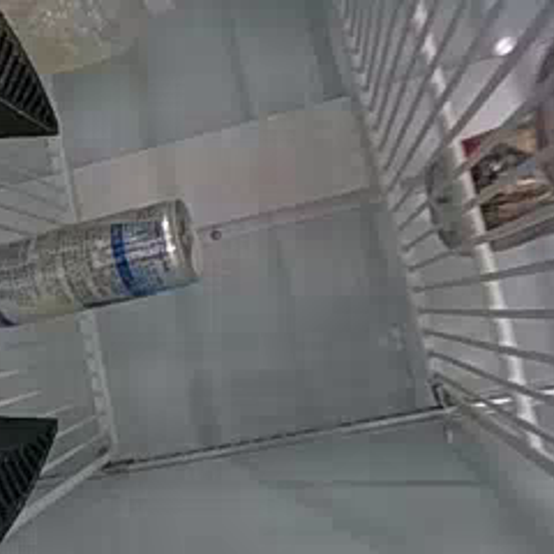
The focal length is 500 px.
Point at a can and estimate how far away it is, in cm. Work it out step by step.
Position in the image: (123, 257)
Edge pixels: (73, 224), (93, 304)
Apparent span = sqrt((93 - 73)**2 + (304 - 224)**2) = 82 px
Physical span ~ 4.9 cm
Distance from the camera = focal length * physical span / apparent span = 500 * 4.9 / 82 = 29.9 cm
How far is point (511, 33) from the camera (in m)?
0.43
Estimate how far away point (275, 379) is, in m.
0.45
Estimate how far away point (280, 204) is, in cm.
43.9
